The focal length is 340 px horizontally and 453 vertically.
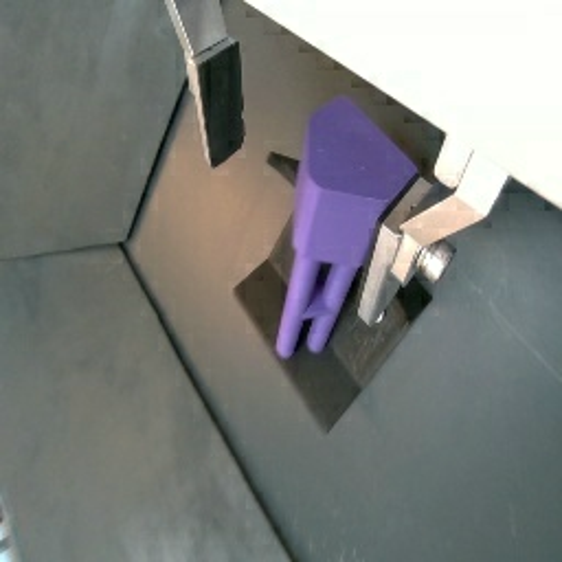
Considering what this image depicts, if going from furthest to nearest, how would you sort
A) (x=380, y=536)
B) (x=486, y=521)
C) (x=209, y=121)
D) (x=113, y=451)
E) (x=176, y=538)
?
1. (x=113, y=451)
2. (x=176, y=538)
3. (x=380, y=536)
4. (x=486, y=521)
5. (x=209, y=121)

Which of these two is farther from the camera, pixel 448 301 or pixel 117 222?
pixel 117 222

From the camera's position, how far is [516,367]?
0.223 m

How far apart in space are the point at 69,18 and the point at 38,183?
14.9 cm

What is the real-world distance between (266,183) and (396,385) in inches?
6.82

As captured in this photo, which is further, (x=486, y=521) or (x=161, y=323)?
(x=161, y=323)

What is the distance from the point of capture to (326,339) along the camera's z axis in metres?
0.271

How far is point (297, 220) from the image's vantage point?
17.6cm

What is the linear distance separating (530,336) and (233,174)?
0.855 feet

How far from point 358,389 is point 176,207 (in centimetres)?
24.7

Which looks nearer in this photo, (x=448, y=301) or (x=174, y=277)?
(x=448, y=301)

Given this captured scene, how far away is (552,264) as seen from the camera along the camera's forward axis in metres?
0.210

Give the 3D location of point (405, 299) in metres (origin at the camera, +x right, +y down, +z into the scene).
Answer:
(0.079, 0.009, 0.208)

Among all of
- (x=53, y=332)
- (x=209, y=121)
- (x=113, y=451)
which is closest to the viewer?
(x=209, y=121)

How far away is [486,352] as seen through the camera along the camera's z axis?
0.762ft

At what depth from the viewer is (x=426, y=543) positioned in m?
0.263

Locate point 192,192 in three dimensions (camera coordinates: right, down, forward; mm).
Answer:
(-90, -73, 372)

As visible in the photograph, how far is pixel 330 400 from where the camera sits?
270 millimetres

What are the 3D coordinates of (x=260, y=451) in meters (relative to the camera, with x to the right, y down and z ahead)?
(-0.015, 0.130, 0.348)

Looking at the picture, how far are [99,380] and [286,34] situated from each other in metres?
0.334

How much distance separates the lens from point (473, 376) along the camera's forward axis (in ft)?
0.780

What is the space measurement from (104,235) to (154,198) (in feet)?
0.275

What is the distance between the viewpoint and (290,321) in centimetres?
24.0
